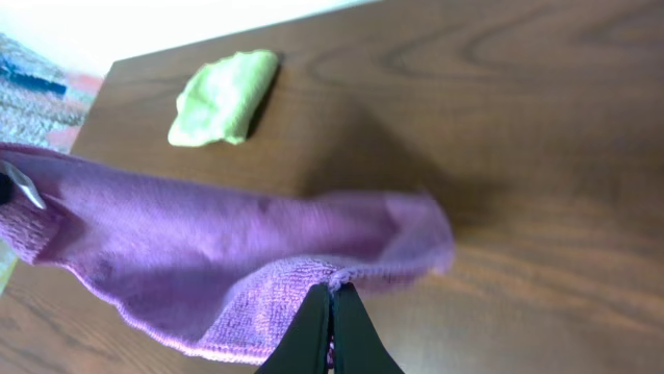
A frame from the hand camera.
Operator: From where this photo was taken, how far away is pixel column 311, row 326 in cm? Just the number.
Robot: 6.7
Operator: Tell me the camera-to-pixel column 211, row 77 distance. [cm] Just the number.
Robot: 50.1
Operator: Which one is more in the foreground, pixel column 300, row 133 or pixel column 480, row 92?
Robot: pixel column 480, row 92
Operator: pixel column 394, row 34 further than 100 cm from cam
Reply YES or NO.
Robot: NO.
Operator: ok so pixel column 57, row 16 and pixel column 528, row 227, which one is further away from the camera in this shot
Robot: pixel column 57, row 16
